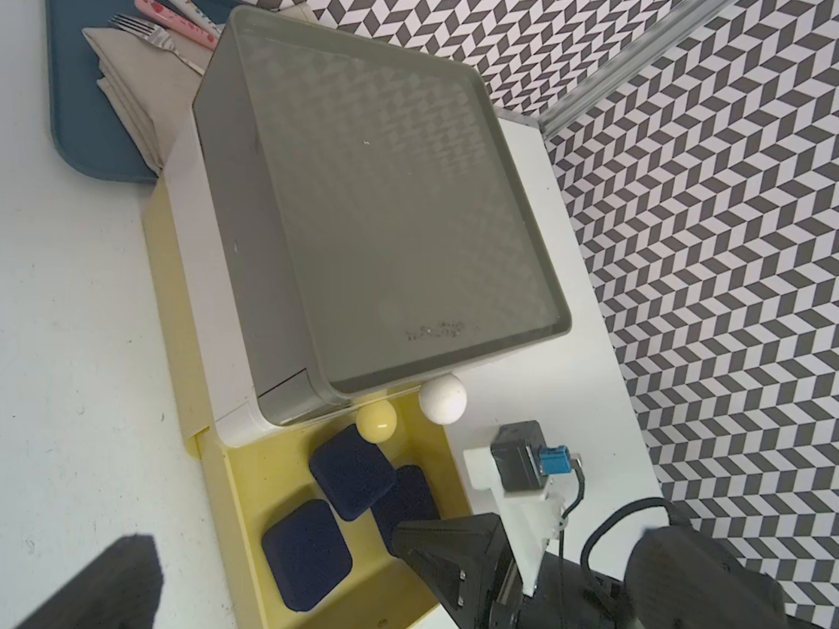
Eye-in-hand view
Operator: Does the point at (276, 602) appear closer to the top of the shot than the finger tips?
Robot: no
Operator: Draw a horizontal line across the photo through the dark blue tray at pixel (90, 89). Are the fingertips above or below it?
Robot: below
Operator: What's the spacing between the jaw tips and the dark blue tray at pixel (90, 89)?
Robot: 0.445 m
